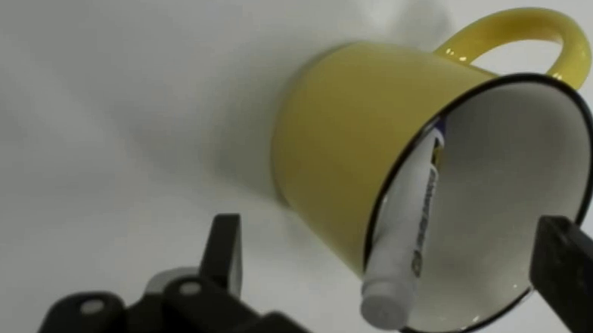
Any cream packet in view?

no

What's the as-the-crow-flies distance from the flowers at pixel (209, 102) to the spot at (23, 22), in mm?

no flowers in this image

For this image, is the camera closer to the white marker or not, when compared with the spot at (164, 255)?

yes

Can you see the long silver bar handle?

no

